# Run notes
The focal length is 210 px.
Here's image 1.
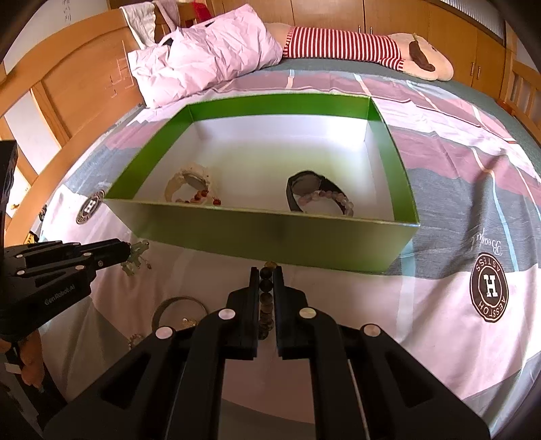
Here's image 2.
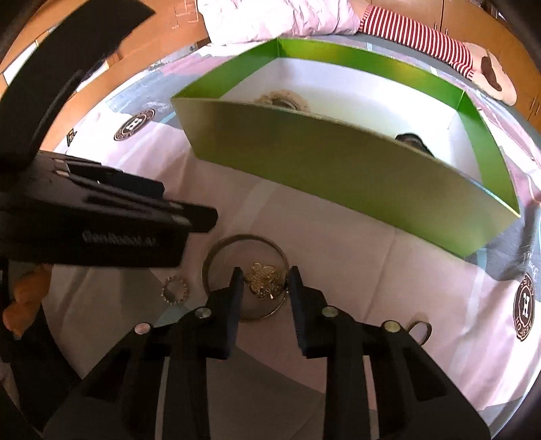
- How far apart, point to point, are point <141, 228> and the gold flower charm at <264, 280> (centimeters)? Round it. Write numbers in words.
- nine centimetres
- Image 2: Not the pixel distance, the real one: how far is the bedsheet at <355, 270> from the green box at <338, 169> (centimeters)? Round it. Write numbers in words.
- seven centimetres
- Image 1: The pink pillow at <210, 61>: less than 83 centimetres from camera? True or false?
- true
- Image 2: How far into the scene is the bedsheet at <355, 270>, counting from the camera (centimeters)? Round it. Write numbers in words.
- thirteen centimetres
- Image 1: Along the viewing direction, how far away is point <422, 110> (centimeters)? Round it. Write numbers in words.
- thirty-three centimetres
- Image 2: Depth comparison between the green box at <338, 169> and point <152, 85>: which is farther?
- point <152, 85>
